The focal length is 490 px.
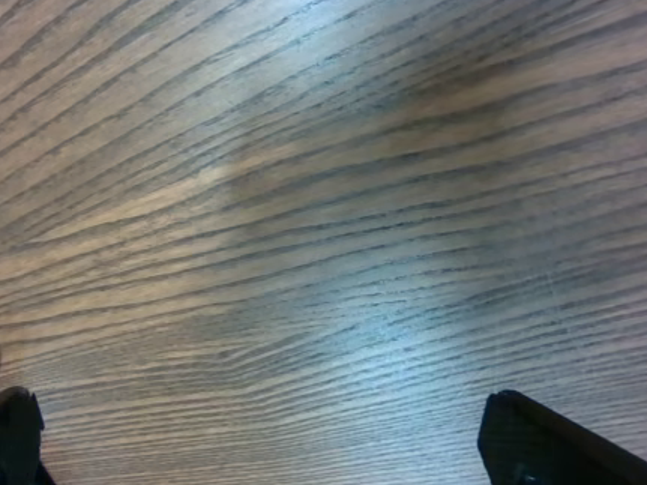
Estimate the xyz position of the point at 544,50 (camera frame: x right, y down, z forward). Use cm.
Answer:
(6.1, -5.4, 14.3)

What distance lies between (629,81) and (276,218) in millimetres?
111

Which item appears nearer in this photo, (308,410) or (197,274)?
(197,274)

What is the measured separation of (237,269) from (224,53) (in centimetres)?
7.8

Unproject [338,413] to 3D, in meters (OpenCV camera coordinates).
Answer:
(0.006, 0.071, 0.206)

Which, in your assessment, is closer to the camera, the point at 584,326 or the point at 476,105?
the point at 476,105

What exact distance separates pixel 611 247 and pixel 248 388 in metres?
0.143

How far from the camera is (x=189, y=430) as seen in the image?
0.223m

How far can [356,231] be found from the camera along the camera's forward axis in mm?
172

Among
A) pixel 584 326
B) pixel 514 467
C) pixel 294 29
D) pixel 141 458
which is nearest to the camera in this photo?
pixel 514 467

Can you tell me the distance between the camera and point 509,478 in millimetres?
91

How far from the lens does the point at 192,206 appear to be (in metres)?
0.175

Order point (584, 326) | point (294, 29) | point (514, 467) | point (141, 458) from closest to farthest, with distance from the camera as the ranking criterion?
point (514, 467), point (294, 29), point (584, 326), point (141, 458)

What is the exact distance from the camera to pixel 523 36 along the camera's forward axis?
0.467ft

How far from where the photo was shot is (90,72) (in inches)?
6.25

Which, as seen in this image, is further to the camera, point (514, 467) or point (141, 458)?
point (141, 458)

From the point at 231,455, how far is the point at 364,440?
0.064 metres

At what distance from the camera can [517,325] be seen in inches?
7.06

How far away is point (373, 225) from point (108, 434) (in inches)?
6.76

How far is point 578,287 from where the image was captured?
171 millimetres

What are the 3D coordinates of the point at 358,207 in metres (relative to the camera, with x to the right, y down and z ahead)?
(0.011, -0.012, 0.168)

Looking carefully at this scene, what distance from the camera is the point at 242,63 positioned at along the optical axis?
153 mm

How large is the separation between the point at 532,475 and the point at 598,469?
0.017m
